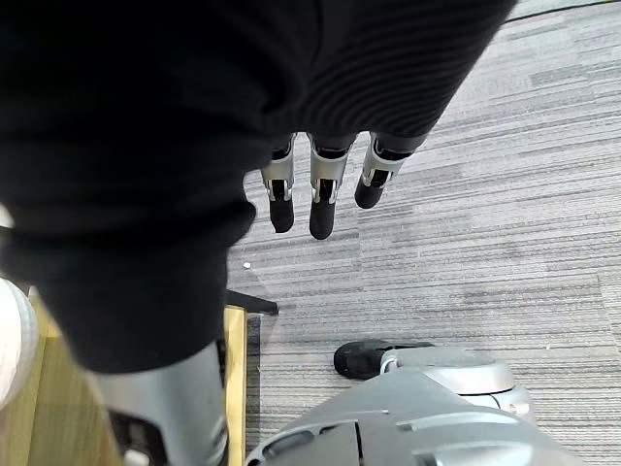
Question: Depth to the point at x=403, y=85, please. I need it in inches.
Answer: Around 2.5 in

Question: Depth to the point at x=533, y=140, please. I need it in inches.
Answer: Around 19.8 in

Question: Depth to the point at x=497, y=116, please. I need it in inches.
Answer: Around 20.9 in

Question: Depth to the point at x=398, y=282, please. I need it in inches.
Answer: Around 20.4 in

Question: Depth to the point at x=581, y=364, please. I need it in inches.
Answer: Around 16.3 in

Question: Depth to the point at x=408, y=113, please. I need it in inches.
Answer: Around 2.9 in

